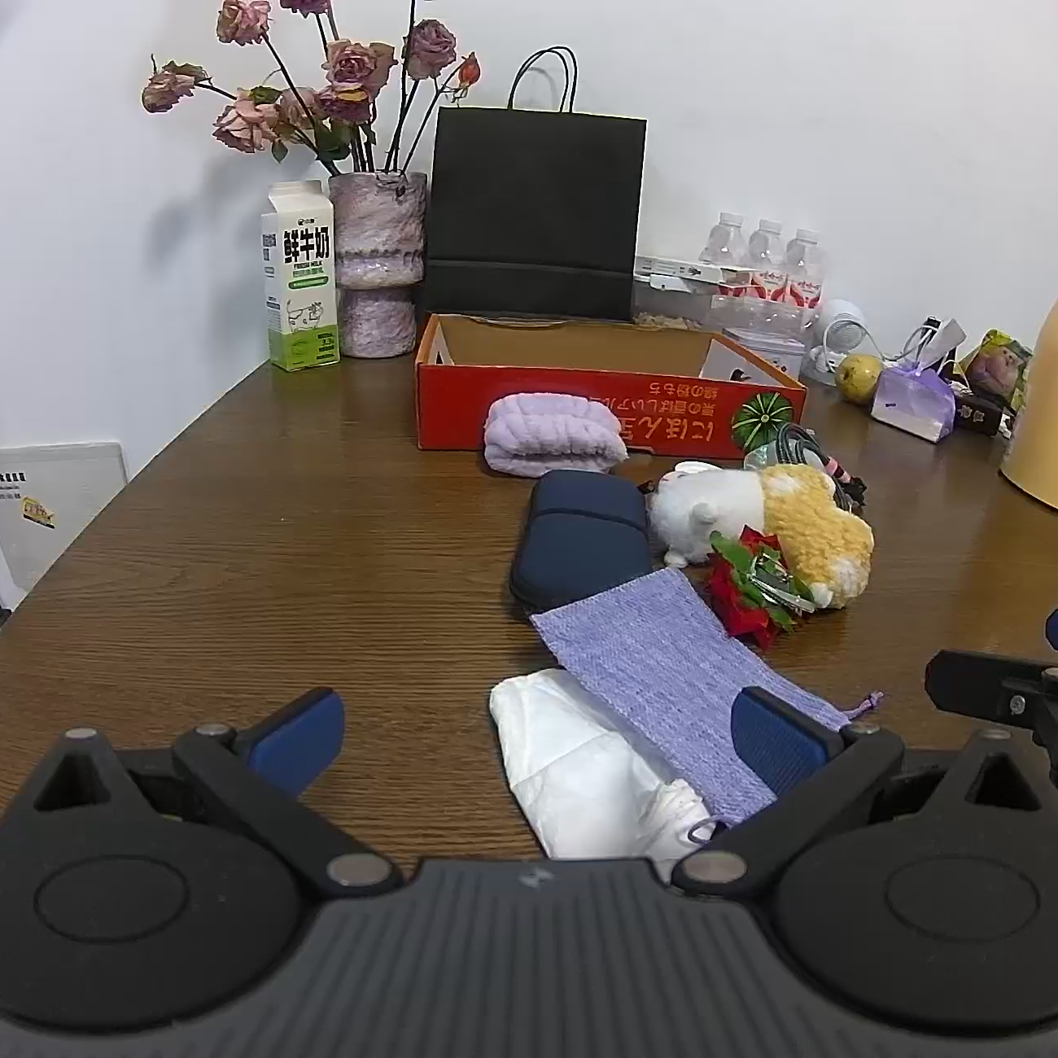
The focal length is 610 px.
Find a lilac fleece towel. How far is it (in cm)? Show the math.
Location: (534, 435)
Opposite edges: (484, 435), (618, 435)
Apparent span = 618 − 484 = 134 px
True span ≈ 9.7 cm
Distance = focal length × true span ÷ apparent span = 610 × 9.7 ÷ 134 = 44.2 cm
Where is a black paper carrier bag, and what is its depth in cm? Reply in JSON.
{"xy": [534, 203], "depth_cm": 64.7}
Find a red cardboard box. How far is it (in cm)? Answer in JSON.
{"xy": [452, 405], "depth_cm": 45.5}
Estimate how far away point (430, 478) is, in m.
0.433
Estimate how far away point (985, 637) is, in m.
0.305
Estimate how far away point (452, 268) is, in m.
0.683
